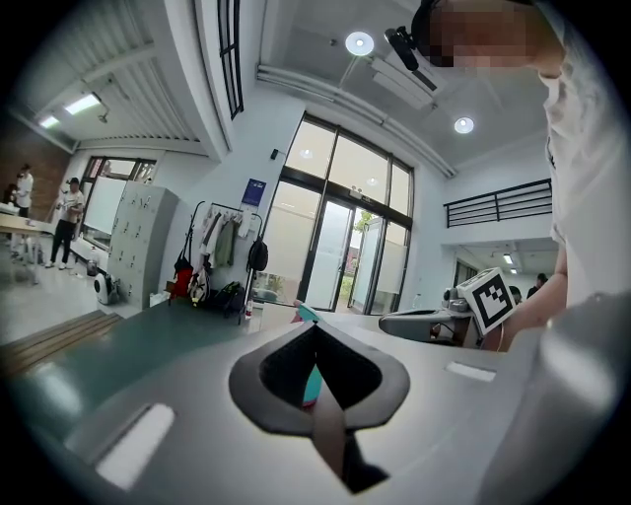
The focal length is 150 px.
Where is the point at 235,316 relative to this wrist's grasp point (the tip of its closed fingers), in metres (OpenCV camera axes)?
(-1.118, 0.878, 1.715)

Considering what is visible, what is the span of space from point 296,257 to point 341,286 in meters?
1.171

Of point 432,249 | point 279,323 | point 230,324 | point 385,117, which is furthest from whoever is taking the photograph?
point 432,249

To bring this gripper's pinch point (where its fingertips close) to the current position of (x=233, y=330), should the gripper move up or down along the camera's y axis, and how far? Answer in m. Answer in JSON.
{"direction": "down", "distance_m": 0.887}

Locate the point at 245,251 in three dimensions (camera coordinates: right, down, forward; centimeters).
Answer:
(-107.4, 2.7, 216.2)

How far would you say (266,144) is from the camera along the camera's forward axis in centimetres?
226.0

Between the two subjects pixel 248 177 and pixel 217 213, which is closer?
pixel 217 213

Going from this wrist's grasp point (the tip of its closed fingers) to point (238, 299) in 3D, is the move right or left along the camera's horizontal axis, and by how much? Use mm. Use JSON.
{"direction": "left", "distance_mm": 1061}

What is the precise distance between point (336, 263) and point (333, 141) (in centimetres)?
275.9

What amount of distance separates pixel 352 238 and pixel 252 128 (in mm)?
2967

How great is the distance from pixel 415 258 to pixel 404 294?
90.7cm

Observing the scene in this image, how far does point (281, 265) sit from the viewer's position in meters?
2.641

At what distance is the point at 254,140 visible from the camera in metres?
2.192

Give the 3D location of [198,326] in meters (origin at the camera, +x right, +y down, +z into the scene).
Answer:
(-1.260, 0.844, 1.263)

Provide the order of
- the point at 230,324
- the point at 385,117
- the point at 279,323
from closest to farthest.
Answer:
1. the point at 279,323
2. the point at 230,324
3. the point at 385,117

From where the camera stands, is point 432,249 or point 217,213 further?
point 432,249

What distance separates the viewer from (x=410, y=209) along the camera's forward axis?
3530 mm

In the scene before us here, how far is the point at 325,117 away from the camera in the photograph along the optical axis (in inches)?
112.27

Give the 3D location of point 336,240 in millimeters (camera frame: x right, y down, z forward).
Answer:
(433, -183, 2956)

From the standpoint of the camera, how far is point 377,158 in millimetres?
3334

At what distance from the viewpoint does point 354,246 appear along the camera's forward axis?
3.317 meters

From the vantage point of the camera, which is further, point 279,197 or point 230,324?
point 279,197

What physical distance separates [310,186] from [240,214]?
1.469m

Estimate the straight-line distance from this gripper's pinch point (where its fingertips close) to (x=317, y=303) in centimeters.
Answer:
290.0

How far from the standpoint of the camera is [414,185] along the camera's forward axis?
3.581 m

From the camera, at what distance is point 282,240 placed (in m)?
2.643

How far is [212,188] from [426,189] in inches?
195.39
